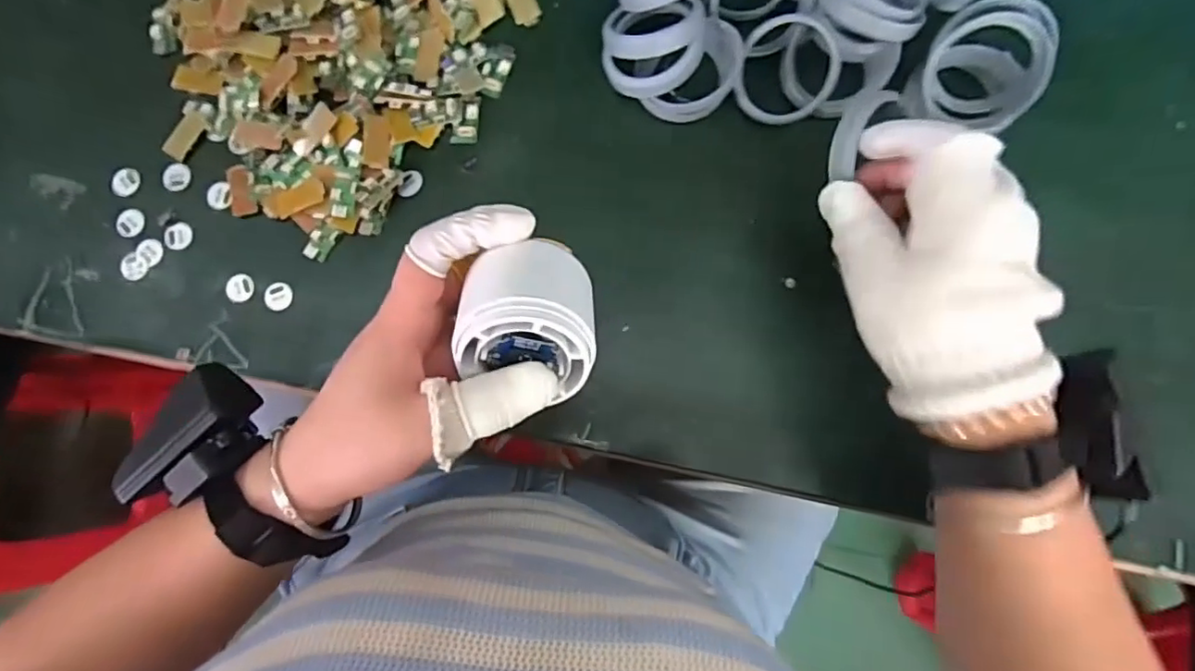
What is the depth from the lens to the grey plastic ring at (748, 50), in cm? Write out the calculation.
Edges: (787, 13), (787, 124)
Actual span parallel to the image plane: about 6.6 cm
Apparent span = 124 - 13 = 111 px
Focal length: about 610 px
Distance = focal length * actual span / apparent span = 610 * 6.6 / 111 = 36.3 cm
